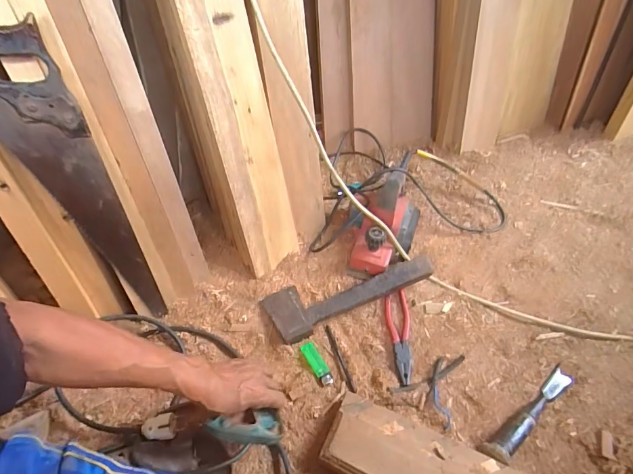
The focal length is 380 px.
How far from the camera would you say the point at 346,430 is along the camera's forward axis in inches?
22.94

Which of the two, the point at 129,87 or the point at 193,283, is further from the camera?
the point at 193,283

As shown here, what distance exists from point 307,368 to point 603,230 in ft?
2.621

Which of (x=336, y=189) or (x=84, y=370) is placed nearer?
(x=84, y=370)

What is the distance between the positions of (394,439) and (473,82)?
89.7cm

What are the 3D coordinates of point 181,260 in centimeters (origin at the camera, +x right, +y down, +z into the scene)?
(-24.8, 4.3, 69.5)

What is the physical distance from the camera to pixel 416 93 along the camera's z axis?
1.105 metres

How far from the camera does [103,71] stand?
0.520 metres

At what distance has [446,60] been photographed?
1.064 m

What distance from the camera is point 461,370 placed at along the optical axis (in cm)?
69.0

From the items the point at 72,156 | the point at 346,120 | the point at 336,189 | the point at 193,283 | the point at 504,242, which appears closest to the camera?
the point at 72,156

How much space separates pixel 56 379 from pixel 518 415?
663 millimetres

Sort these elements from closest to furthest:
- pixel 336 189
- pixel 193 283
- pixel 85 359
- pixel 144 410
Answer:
1. pixel 85 359
2. pixel 144 410
3. pixel 193 283
4. pixel 336 189

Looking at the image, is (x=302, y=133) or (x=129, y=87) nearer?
(x=129, y=87)

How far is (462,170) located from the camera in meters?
1.040

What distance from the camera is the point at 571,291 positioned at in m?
0.822

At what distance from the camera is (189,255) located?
28.07 inches

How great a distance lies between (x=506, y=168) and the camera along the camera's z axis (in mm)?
1067

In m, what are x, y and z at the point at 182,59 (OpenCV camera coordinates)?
(-0.227, -0.298, 0.662)

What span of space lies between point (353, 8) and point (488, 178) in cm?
55.9

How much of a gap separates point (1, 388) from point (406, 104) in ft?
3.552

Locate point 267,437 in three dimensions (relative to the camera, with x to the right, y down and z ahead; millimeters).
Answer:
(-65, 269, 499)

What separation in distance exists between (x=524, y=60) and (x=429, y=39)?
0.291 meters
